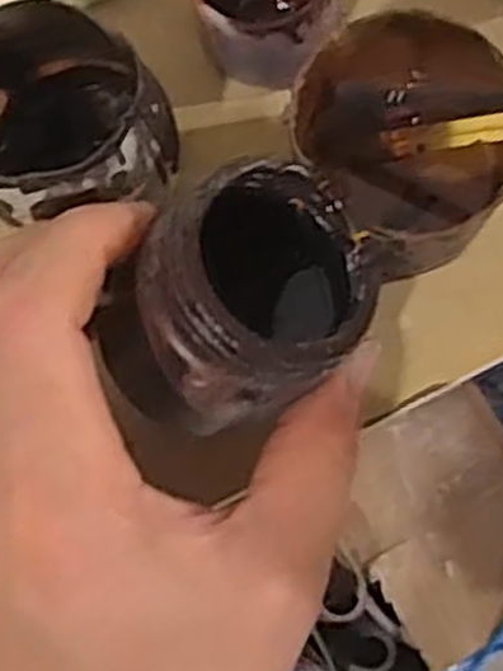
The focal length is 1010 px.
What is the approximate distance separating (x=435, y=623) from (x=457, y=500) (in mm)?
152

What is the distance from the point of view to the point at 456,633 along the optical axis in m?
1.302

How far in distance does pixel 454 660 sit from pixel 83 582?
1.176 metres

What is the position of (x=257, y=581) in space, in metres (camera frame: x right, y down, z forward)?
(0.002, 0.053, 0.230)

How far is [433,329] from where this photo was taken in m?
0.306

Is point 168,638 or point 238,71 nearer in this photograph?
point 168,638

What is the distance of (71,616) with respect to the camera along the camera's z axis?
0.714 feet

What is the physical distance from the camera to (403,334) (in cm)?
30.6

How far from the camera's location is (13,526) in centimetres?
21.3

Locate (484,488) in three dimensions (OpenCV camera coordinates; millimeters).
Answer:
(300, 194, 1307)

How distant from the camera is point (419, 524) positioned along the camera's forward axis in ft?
4.388

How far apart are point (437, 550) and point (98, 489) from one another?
1.170 meters

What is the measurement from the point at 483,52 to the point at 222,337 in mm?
113

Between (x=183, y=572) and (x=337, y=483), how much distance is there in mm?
43

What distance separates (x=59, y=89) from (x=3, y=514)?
15.9 cm

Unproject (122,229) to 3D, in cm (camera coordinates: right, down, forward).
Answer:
(-2.9, -2.5, 23.4)

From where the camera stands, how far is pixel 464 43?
268 millimetres

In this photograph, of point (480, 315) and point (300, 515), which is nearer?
point (300, 515)

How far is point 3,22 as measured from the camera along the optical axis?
0.912 feet

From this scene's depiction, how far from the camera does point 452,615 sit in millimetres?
1308
